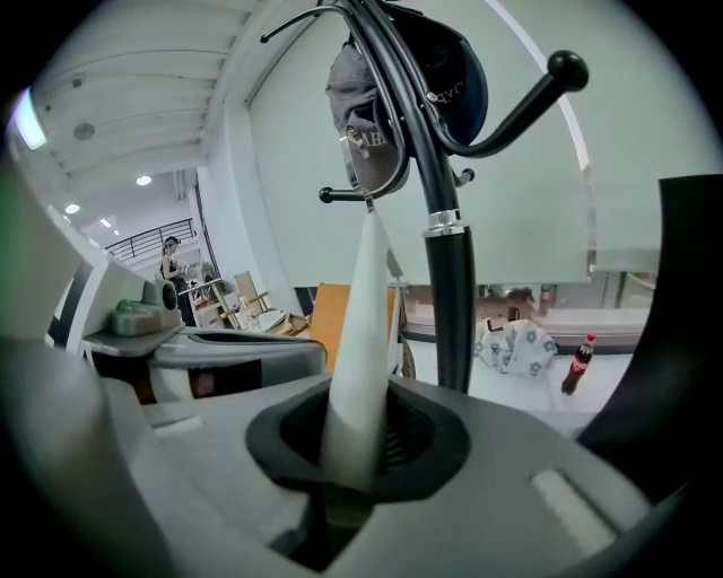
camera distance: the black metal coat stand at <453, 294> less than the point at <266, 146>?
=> yep
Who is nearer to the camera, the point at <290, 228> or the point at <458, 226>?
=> Looks like the point at <458, 226>.
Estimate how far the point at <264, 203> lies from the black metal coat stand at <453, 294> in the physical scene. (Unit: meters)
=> Somewhere around 1.538 m.
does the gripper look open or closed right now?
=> it looks closed
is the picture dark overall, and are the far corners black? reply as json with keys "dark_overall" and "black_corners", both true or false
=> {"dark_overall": false, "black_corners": true}
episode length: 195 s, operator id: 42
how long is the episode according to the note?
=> 195 s
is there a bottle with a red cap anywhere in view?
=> yes, there's a bottle with a red cap on the right side.
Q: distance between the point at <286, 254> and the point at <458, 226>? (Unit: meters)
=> Straight line: 1.332 m.
